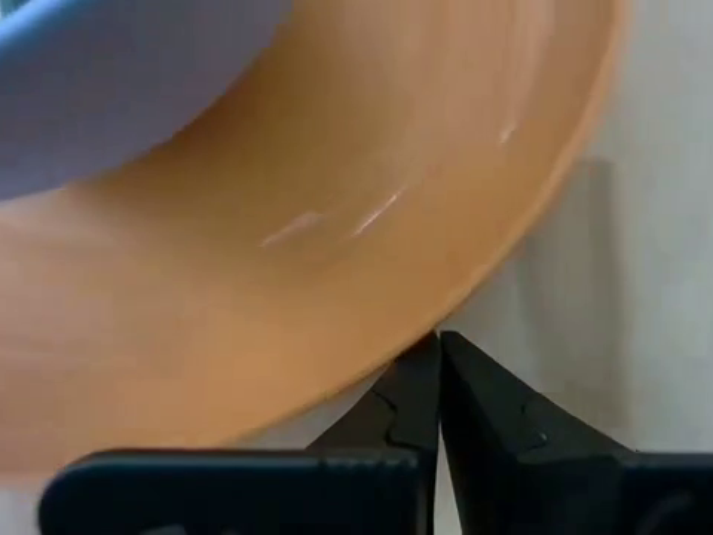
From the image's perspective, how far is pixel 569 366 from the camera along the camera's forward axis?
4.89 inches

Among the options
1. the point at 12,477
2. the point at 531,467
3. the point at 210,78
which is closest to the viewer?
the point at 531,467

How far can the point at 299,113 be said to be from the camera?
13.8cm

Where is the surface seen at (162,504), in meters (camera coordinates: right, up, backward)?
(-0.014, -0.017, -0.036)

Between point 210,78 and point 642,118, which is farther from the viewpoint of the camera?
point 642,118

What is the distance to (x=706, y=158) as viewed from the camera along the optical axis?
0.433ft

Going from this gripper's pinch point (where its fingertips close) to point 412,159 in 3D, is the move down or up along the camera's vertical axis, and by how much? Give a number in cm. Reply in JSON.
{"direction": "up", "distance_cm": 5.0}

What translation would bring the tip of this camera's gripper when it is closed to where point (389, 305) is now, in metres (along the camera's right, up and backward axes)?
(-0.012, 0.011, -0.012)

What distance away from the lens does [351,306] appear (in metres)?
0.124

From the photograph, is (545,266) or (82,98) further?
(545,266)

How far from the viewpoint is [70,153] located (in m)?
0.096

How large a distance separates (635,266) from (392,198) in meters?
0.071

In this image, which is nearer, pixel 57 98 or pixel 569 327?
pixel 57 98

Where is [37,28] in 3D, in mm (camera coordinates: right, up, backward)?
(-42, 31, -67)

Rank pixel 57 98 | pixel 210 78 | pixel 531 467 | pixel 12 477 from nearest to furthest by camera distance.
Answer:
pixel 531 467 < pixel 57 98 < pixel 210 78 < pixel 12 477

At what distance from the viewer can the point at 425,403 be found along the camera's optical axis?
0.069 metres

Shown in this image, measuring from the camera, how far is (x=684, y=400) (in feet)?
0.398

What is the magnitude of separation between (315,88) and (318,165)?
0.073 ft

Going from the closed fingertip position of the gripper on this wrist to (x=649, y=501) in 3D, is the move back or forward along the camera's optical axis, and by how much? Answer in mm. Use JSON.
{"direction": "back", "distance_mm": 75}

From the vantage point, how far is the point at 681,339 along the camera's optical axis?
0.124m

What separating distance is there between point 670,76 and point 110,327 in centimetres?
17.6

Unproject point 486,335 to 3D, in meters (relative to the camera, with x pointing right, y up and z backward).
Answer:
(0.035, -0.018, -0.127)

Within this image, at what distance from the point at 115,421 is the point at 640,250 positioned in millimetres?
147

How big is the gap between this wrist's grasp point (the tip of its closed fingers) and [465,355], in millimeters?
21

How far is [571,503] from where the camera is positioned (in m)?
0.041

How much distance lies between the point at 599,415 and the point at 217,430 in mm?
98
